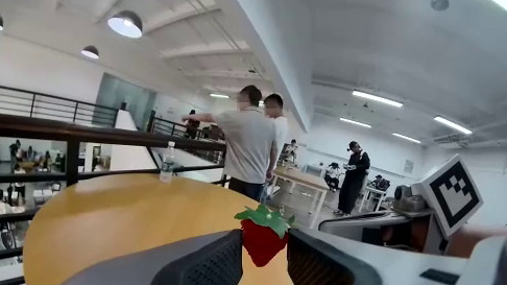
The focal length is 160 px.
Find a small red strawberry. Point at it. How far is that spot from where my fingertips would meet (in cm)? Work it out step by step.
Where the fingertips would meet: at (273, 226), depth: about 11.0 cm
Small red strawberry: at (264, 229), depth: about 8.0 cm
Ahead = object depth - fingertip depth = 8.0 - 11.0 = -3.0 cm
Right of the fingertips: about -0.7 cm
Down from the fingertips: about -1.3 cm
Straight-line distance = sqrt(ahead^2 + right^2 + down^2) = sqrt((-3.0)^2 + (-0.7)^2 + (-1.3)^2) = 3.3 cm
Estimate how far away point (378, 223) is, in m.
0.146
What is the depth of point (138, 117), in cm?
465.9
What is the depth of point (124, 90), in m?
3.914
